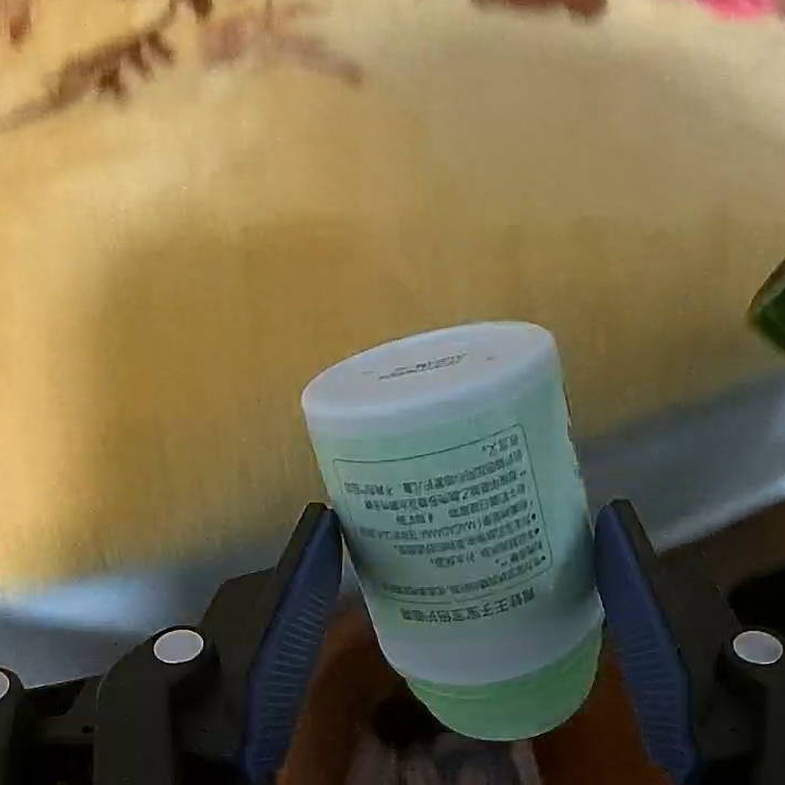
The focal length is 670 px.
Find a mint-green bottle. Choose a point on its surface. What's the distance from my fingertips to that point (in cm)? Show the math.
Where the fingertips would meet: at (471, 533), depth ≈ 13.1 cm
Mint-green bottle: at (452, 475), depth ≈ 9.9 cm
Ahead = object depth - fingertip depth = 9.9 - 13.1 = -3.2 cm
Right of the fingertips ≈ -0.3 cm
Down from the fingertips ≈ -1.7 cm
Total distance = √(ahead² + right² + down²) = √((-3.2)² + (-0.3)² + (-1.7)²) = 3.6 cm
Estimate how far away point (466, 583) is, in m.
0.104
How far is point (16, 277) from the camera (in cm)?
16.4
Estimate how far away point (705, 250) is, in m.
0.214
